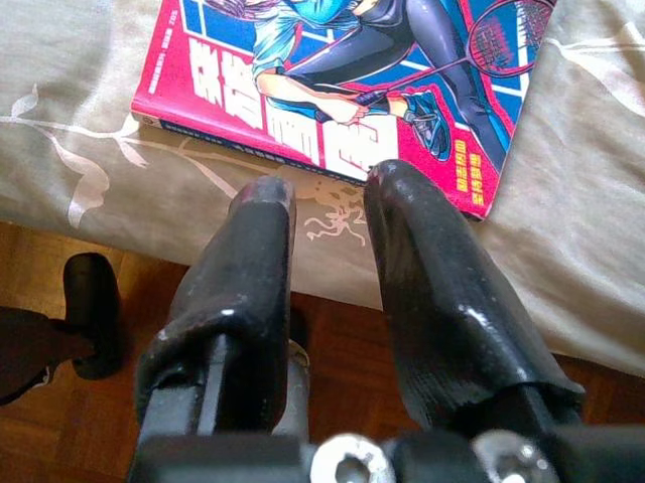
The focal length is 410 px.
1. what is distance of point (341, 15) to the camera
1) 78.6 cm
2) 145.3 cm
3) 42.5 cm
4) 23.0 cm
4
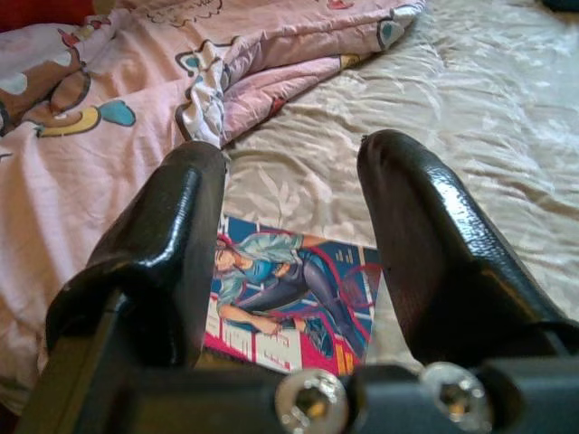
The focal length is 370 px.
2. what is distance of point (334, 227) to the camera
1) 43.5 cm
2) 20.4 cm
1
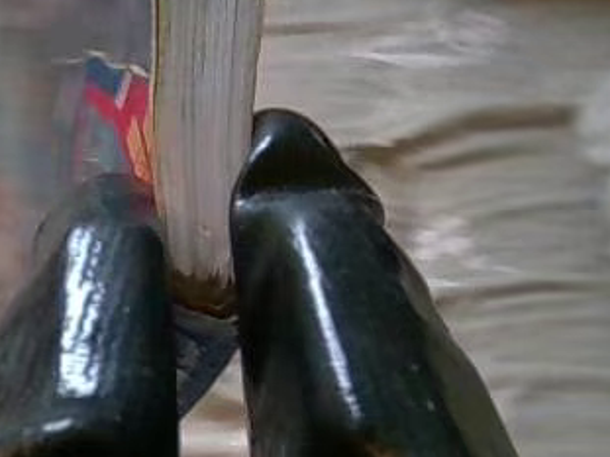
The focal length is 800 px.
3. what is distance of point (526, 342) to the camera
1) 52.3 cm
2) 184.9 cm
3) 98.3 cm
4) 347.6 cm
1
